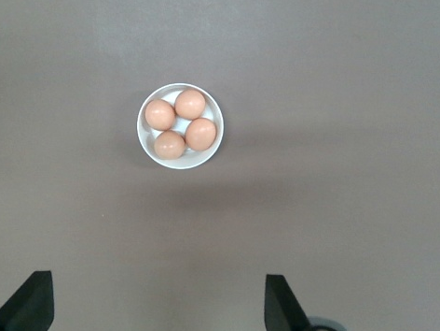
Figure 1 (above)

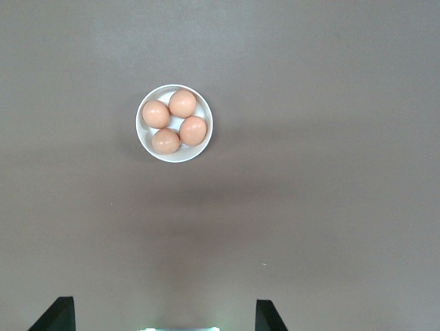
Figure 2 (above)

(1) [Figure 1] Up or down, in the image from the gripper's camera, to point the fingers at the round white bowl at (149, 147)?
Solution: Up
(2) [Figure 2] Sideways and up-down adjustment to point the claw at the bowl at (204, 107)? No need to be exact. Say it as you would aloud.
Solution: Four centimetres to the right and fifteen centimetres up
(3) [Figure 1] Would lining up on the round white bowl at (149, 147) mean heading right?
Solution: No
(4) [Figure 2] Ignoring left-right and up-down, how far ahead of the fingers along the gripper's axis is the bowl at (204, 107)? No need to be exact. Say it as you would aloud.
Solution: Thirty-three centimetres
